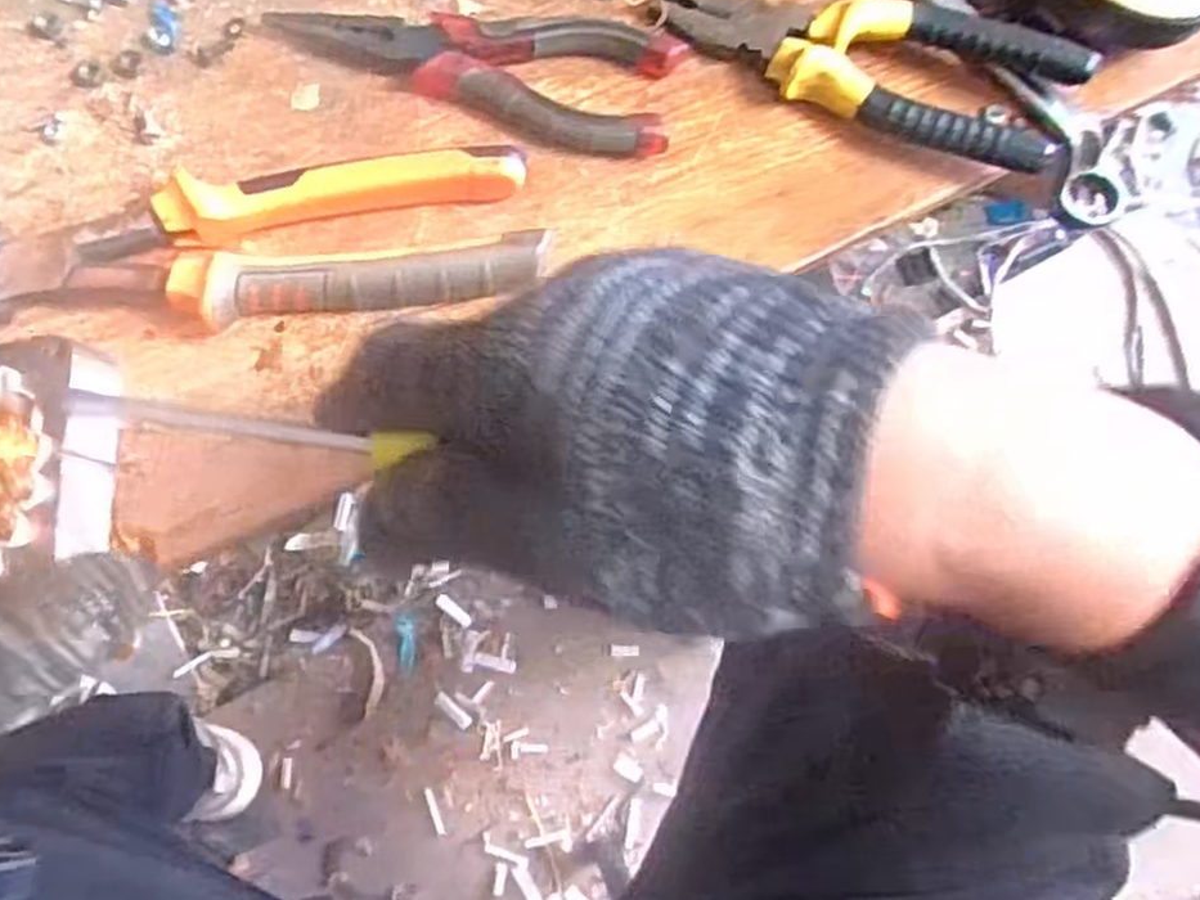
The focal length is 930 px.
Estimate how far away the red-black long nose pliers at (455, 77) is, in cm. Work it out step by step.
Opposite edges: (262, 15), (681, 61)
Actual size parallel to the image plane ≈ 16.0 cm
Apparent size = √((681 − 262)² + (61 − 15)²) = 422 px
Depth = focal length × actual size / apparent size = 930 × 16.0 / 422 = 35.3 cm
